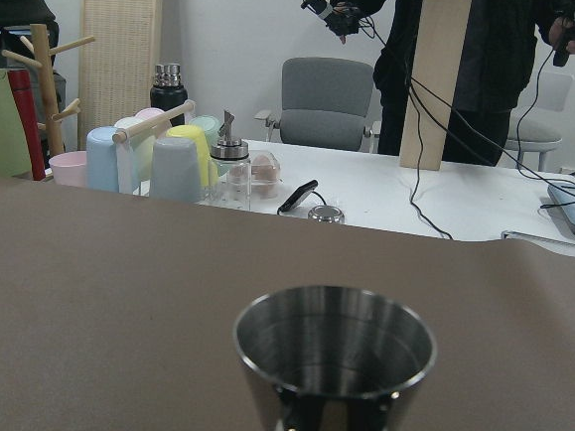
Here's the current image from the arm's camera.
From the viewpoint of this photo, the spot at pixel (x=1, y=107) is 65.5 cm away.
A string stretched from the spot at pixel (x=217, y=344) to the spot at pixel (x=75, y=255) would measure 19.4 cm.
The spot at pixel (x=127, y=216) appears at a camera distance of 53.5 cm.
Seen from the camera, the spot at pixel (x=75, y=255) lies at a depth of 45.1 cm.
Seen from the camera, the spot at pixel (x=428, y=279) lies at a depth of 44.7 cm.
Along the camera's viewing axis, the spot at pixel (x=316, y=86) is 218.3 cm out.
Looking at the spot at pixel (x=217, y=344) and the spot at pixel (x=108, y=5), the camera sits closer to the spot at pixel (x=217, y=344).
